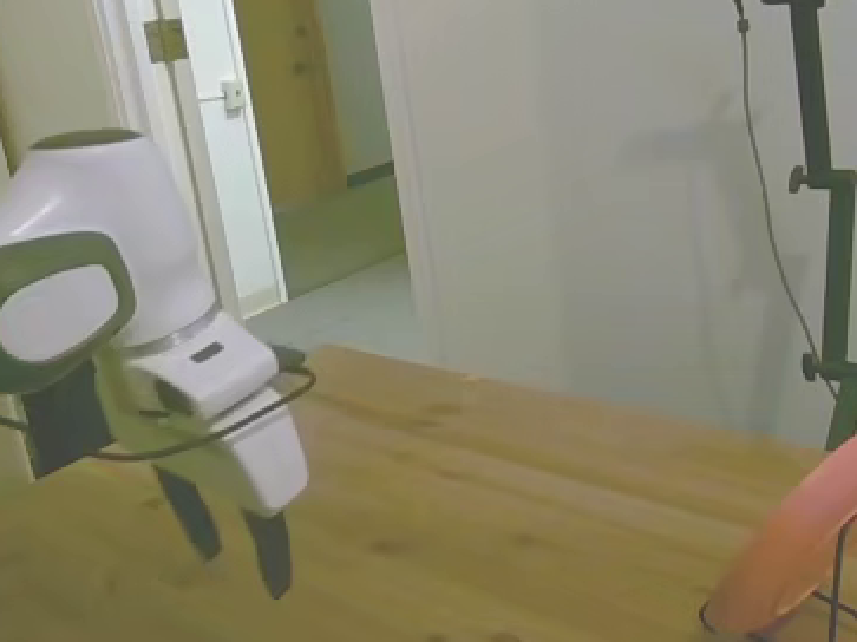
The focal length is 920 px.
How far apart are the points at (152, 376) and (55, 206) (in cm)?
12.0
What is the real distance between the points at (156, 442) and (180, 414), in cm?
10.0
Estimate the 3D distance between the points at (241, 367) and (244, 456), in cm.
5.4
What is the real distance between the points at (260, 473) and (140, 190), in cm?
18.7
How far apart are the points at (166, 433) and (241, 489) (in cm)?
8.2
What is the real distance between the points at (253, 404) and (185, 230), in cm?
11.7
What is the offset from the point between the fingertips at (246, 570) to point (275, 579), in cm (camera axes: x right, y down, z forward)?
3.0, -0.9, -4.4
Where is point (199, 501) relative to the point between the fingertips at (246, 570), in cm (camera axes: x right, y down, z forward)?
-3.8, -4.8, 1.0
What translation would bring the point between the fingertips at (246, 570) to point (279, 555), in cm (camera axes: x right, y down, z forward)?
3.4, -2.6, -4.6
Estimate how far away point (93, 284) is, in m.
0.515
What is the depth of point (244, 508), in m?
0.617
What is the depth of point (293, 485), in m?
0.583
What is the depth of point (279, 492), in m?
0.575
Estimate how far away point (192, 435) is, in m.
0.613
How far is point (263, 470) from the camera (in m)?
0.566
